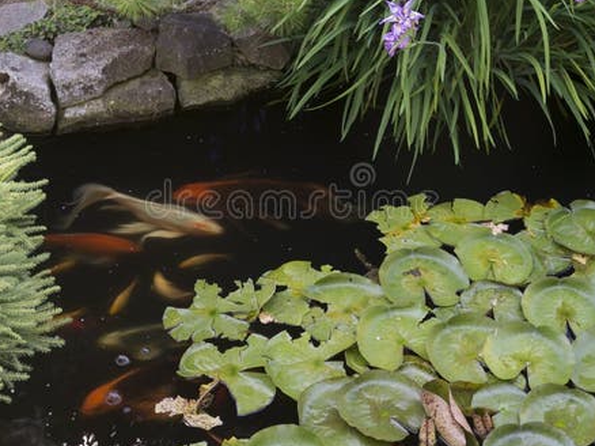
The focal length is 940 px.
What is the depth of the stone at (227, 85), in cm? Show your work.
Edge pixels: (177, 96), (278, 77)
Physical size ≈ 37.0 cm
Size in pixels = √((278 − 177)² + (96 − 77)²) = 103 px
Depth = focal length × physical size ÷ size in pixels = 940 × 37.0 ÷ 103 = 337.7 cm
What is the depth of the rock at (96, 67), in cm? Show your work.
Edge pixels: (50, 74), (154, 55)
Physical size ≈ 36.7 cm
Size in pixels = √((154 − 50)² + (74 − 55)²) = 106 px
Depth = focal length × physical size ÷ size in pixels = 940 × 36.7 ÷ 106 = 325.5 cm
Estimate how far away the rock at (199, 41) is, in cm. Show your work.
Edge pixels: (155, 45), (233, 45)
Physical size ≈ 27.2 cm
Size in pixels = 233 − 155 = 78 px
Depth = focal length × physical size ÷ size in pixels = 940 × 27.2 ÷ 78 = 327.8 cm
